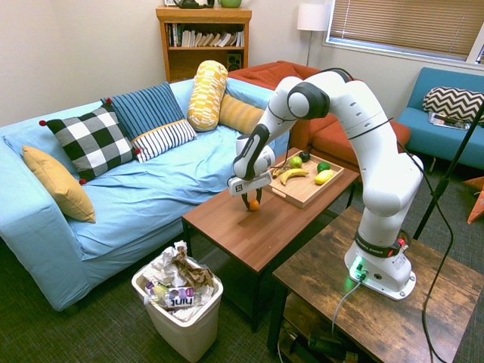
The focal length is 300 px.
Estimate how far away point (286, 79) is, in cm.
92.2
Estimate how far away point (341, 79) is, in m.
0.852
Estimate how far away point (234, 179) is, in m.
1.281
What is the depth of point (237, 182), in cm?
127.8
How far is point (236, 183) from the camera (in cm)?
127.6
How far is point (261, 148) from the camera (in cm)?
103.4
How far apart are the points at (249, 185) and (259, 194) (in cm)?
8.5
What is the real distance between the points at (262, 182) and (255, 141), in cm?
33.5
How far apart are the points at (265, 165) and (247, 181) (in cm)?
17.2
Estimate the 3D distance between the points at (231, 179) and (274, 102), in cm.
42.0
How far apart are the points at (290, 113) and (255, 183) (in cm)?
44.0
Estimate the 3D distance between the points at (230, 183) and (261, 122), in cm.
35.7
